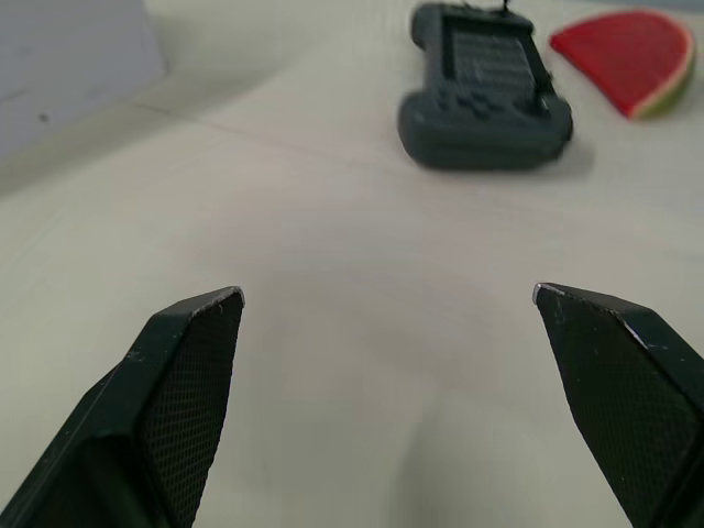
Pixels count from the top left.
how about the spot at 475,39, is it farther than 20 centimeters from the camera
(yes/no)
Answer: yes
Is the spot at 395,186 at less than 60 centimeters from the camera? (yes/no)
Answer: yes
How far does the camera sit from the spot at 391,136?
Answer: 26.9 centimeters
Do you think the spot at 463,23 or the spot at 428,151 is closer to the camera?
Answer: the spot at 428,151
Find the real distance, not the image one, between the spot at 557,359 and the spot at 395,186.
Answer: 15.4 centimeters
